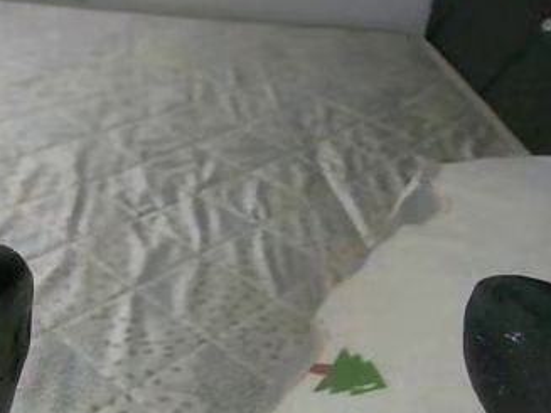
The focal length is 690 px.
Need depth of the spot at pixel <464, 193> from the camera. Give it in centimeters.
62.3 centimeters
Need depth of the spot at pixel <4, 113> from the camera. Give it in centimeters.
91.0 centimeters
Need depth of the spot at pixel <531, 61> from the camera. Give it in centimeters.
105.8 centimeters
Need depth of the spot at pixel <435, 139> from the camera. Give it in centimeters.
104.6 centimeters
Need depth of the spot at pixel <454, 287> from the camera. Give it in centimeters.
47.7 centimeters
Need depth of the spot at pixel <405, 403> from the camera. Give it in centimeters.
39.8 centimeters
